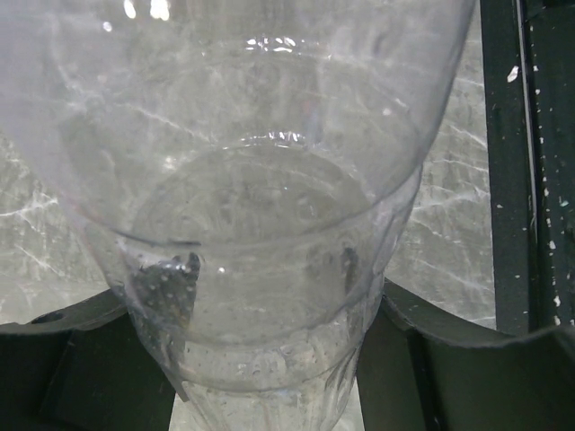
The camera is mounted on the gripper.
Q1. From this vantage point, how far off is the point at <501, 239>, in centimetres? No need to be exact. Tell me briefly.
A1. Measured from the camera, the point at <501, 239> is 26 centimetres away.

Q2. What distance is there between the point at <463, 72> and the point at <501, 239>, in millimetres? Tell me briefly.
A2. The point at <501, 239> lies at a distance from the point at <463, 72> of about 143 millimetres.

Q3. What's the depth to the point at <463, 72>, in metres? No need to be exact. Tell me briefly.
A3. The point at <463, 72> sits 0.29 metres from the camera.

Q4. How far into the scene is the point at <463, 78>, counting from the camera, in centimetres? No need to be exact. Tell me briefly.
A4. Seen from the camera, the point at <463, 78> lies at a depth of 29 centimetres.

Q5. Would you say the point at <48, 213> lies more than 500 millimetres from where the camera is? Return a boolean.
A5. false

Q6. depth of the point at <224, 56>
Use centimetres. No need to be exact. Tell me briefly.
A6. In this image, the depth of the point at <224, 56> is roughly 42 centimetres.

